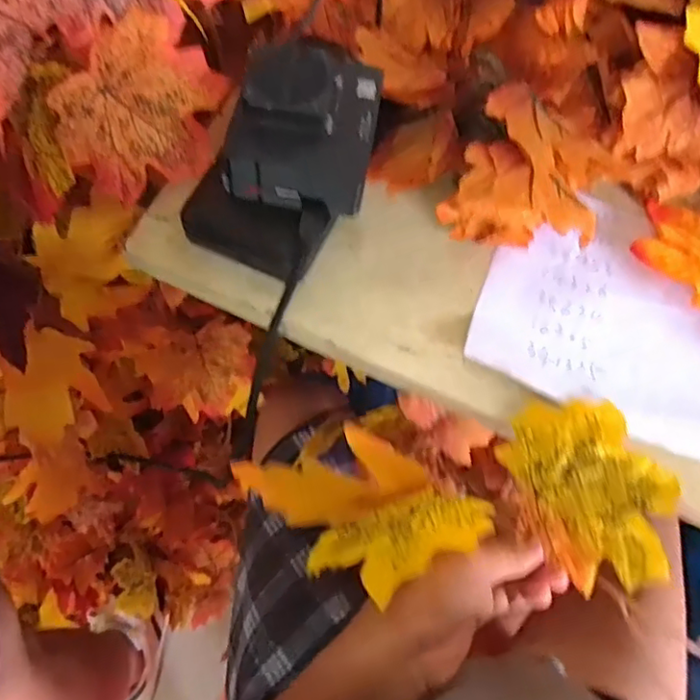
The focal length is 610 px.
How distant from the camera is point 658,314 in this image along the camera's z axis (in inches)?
13.53

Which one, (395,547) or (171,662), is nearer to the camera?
(395,547)

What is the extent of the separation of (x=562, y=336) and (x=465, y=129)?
0.129 metres

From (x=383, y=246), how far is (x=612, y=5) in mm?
196

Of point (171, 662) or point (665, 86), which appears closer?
point (665, 86)

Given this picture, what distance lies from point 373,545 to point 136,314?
12.73 inches

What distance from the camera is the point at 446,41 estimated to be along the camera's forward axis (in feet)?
1.232

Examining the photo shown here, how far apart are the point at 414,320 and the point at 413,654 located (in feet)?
0.531

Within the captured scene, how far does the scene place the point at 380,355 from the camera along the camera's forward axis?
324 mm

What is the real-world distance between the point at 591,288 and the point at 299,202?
0.172 meters

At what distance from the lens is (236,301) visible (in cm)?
33.5

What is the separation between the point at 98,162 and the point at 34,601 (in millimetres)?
799

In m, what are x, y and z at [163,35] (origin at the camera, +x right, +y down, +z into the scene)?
(-0.093, -0.158, 0.306)

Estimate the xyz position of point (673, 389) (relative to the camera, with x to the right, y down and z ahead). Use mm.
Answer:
(174, 21, 328)

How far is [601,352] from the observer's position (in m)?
0.333

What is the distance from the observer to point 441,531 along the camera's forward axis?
0.260 metres

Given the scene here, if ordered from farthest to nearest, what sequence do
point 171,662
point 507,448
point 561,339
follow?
point 171,662
point 561,339
point 507,448

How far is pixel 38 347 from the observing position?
1.530ft

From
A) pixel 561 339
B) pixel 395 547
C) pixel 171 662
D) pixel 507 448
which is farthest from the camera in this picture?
pixel 171 662

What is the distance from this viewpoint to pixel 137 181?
0.341 m

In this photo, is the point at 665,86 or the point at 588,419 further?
the point at 665,86

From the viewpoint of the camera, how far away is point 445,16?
389 millimetres

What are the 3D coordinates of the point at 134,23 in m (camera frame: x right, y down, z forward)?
(-0.107, -0.161, 0.301)
